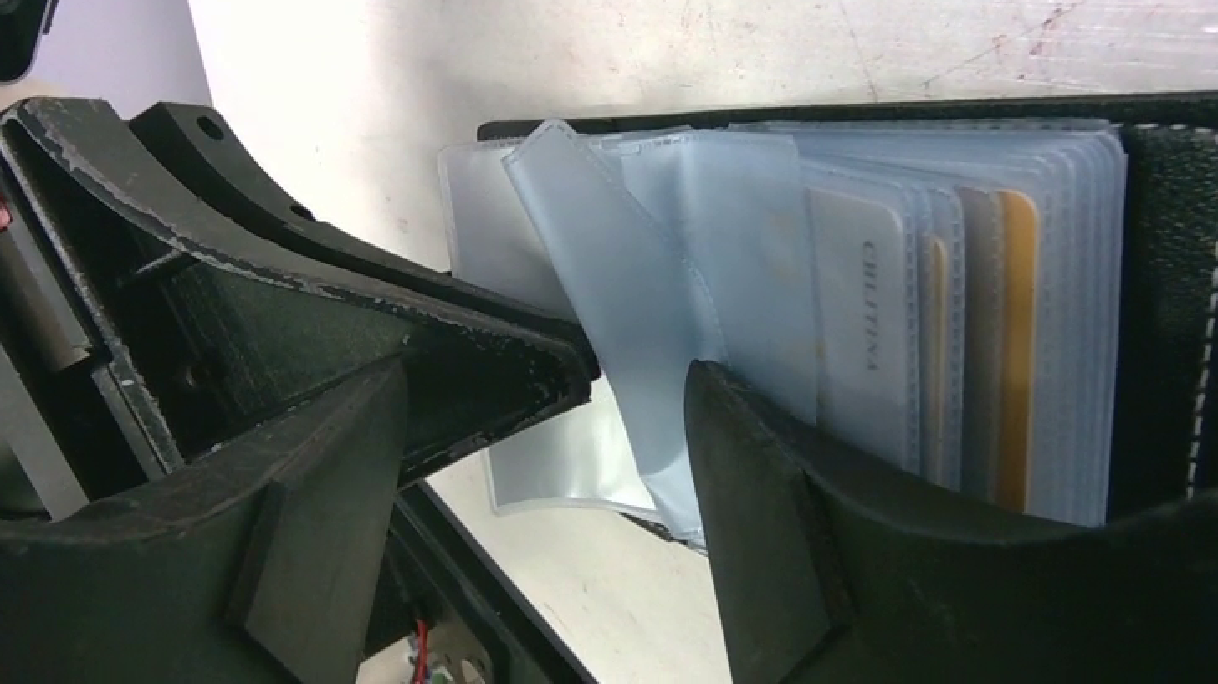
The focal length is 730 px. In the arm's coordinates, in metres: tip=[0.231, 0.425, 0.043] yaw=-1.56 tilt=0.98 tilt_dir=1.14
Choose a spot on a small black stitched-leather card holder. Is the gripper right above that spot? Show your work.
Small black stitched-leather card holder: pixel (1198, 136)
Going straight down, the gripper lands at: (549, 368)
Gap right in the image ≈ 0.080 m
Gap up in the image ≈ 0.064 m
Image right, in the arm's axes = (cos(yaw), sin(yaw)) = (cos(-1.56), sin(-1.56)) = (0.011, -1.000)
Image up, in the arm's axes = (-sin(yaw), cos(yaw)) = (1.000, 0.011)
Move = gap right × image right + gap up × image up = 0.080 × (0.011, -1.000) + 0.064 × (1.000, 0.011) = (0.065, -0.079) m
Goal = tip + move = (0.231, 0.425) + (0.065, -0.079) = (0.296, 0.346) m
Length of the move = √(0.065² + (-0.079)²) = 0.102 m
Lined up (within 0.02 m)? 0.102 ≥ 0.02, so no
